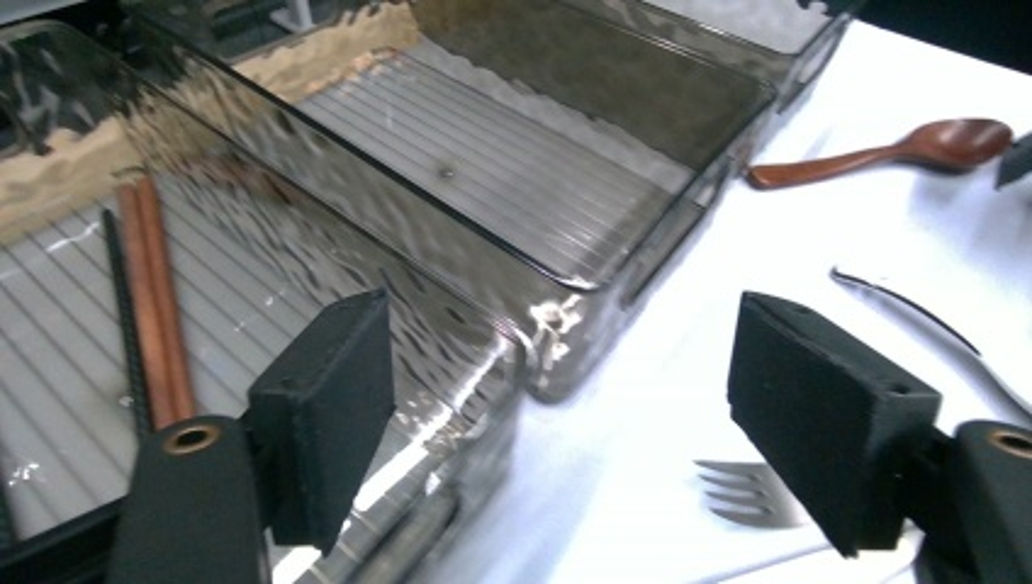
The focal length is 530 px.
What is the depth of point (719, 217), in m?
0.29
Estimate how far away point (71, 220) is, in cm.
24.9
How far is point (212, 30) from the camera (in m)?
0.28
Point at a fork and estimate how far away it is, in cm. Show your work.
Position in the image: (753, 502)
Opposite edges: (751, 524), (754, 463)
Apparent span = √((754 - 751)² + (524 - 463)²) = 61 px
Real span ≈ 2.1 cm
Distance from the camera = focal length · real span / apparent span = 530 · 2.1 / 61 = 18.2 cm
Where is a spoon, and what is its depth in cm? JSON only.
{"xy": [950, 144], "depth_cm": 32.2}
